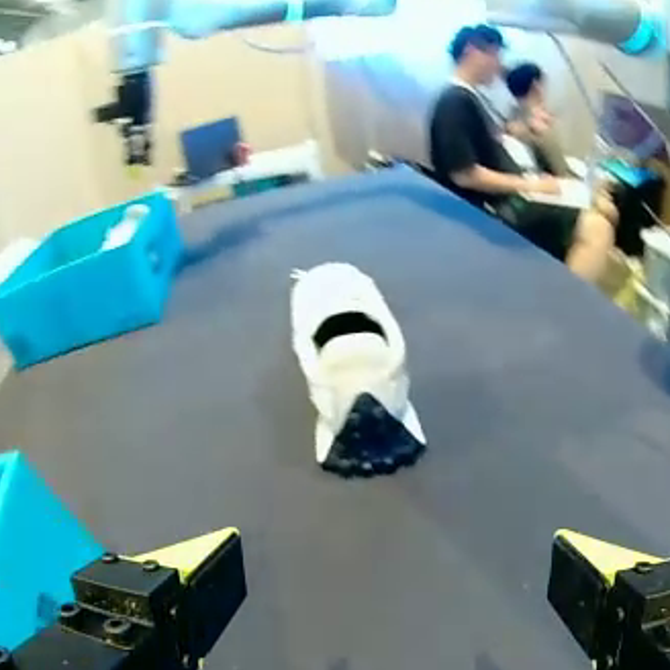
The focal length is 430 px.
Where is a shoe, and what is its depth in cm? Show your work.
Pixel: (354, 374)
Opposite edges: (305, 379), (405, 357)
Apparent span = sqrt((405 - 305)**2 + (379 - 357)**2) = 102 px
Physical span ~ 8.1 cm
Depth = focal length * physical span / apparent span = 430 * 8.1 / 102 = 34.1 cm
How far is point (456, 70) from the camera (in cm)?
138.1
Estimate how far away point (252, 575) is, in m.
0.289
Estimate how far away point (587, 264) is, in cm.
142.0
